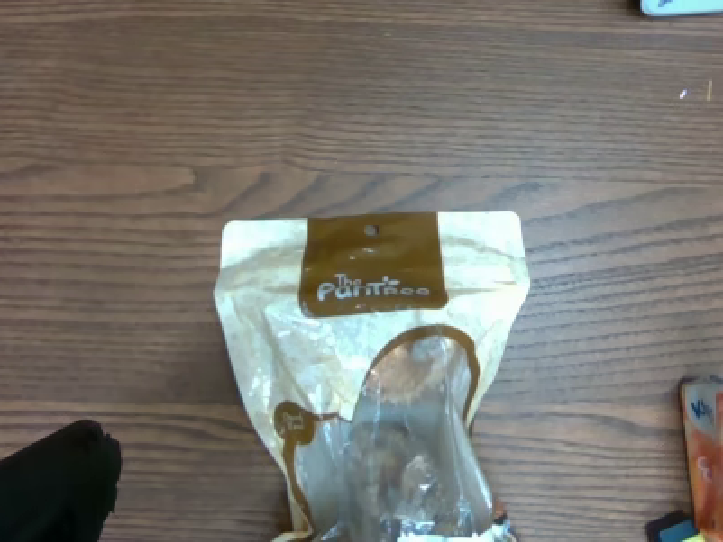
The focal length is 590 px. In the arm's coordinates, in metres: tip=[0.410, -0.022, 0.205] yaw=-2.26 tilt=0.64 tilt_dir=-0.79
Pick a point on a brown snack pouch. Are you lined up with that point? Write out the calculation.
Brown snack pouch: pixel (370, 301)
Spot straight below the gripper: (392, 389)
Error right in the image ≈ -0.012 m
Error up in the image ≈ 0.041 m
Image right, in the arm's axes = (cos(yaw), sin(yaw)) = (cos(-2.26), sin(-2.26)) = (-0.636, -0.772)
Image up, in the arm's axes = (-sin(yaw), cos(yaw)) = (0.772, -0.636)
Move = error right × image right + error up × image up = -0.012 × (-0.636, -0.772) + 0.041 × (0.772, -0.636) = (0.039, -0.017) m
Target = tip + move = (0.410, -0.022) + (0.039, -0.017) = (0.449, -0.039) m
Length of the move = √(0.039² + (-0.017)²) = 0.043 m
Lined up (within 0.02 m)? 0.043 ≥ 0.02, so no
